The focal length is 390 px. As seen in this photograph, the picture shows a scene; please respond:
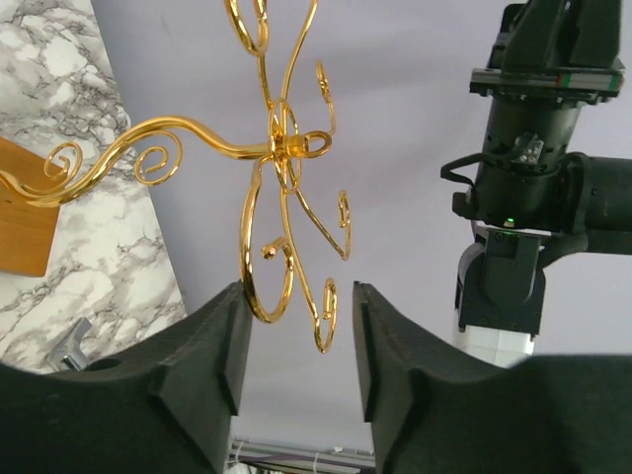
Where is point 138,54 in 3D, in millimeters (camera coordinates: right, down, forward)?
(-248, -257, 526)

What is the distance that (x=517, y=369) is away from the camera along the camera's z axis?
0.115ft

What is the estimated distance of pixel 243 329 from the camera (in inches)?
5.09

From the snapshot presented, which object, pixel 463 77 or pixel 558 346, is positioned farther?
pixel 558 346

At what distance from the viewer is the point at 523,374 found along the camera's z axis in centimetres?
3.4

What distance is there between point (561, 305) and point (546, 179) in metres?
0.316

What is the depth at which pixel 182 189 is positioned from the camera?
599 millimetres

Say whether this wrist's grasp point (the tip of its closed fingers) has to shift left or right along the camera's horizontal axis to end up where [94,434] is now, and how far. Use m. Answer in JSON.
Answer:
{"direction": "left", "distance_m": 0.023}

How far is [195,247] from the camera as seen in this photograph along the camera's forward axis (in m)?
0.639

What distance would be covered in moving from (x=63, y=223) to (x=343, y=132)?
35.4 centimetres

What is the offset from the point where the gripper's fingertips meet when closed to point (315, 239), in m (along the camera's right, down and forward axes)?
(0.001, -0.022, 0.431)

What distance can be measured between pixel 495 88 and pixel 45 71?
1.511 feet

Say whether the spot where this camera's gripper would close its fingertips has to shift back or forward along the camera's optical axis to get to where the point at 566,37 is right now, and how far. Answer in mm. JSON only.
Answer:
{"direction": "forward", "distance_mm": 59}

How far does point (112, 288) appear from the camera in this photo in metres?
0.510

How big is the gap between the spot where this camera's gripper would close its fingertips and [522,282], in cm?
20.4

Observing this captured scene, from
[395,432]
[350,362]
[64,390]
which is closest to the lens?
[64,390]

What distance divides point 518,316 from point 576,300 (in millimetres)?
291

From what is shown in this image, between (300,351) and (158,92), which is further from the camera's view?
(300,351)

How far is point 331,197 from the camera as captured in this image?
1.793 feet

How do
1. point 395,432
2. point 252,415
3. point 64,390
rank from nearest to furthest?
point 64,390, point 395,432, point 252,415

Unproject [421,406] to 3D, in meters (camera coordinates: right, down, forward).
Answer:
(0.015, 0.024, 0.057)

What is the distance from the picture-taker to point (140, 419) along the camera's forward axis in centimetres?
5.6

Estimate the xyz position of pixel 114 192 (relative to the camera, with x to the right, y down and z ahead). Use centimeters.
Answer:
(-27.5, -6.7, 51.5)

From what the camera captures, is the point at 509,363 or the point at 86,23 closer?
the point at 509,363

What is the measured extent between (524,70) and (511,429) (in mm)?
240

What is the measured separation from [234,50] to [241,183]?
0.580 ft

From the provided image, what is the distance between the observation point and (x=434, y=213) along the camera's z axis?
1.677 feet
